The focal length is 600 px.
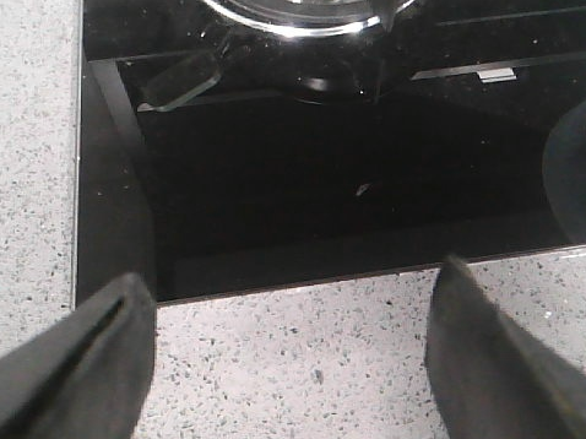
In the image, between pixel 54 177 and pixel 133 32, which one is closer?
pixel 54 177

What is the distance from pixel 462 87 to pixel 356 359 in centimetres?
17.1

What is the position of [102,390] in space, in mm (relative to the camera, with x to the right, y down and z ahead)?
(-28, 25, 92)

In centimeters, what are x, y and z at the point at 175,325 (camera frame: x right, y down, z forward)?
(-5.5, 5.0, 28.9)

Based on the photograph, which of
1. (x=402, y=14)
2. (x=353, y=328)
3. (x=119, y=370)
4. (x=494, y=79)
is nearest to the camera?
(x=119, y=370)

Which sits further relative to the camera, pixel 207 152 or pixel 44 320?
pixel 207 152

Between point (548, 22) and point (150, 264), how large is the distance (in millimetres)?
279

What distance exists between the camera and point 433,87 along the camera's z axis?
0.346 meters

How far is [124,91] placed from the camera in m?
0.347

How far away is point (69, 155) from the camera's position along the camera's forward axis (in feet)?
1.084

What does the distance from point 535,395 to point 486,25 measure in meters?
0.332

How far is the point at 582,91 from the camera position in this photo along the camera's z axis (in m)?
0.344

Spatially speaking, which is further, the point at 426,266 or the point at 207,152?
the point at 207,152

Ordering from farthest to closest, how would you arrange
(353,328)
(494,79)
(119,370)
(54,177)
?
1. (494,79)
2. (54,177)
3. (353,328)
4. (119,370)

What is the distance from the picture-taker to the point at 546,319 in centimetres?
28.9

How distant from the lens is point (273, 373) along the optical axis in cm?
27.9

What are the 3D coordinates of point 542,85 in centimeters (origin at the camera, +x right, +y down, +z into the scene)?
(14.6, -7.8, 34.7)

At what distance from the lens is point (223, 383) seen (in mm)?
277

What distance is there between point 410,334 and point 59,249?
6.99 inches

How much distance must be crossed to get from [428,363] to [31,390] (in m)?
0.074

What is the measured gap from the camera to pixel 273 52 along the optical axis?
35.9cm

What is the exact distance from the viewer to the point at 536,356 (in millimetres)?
86
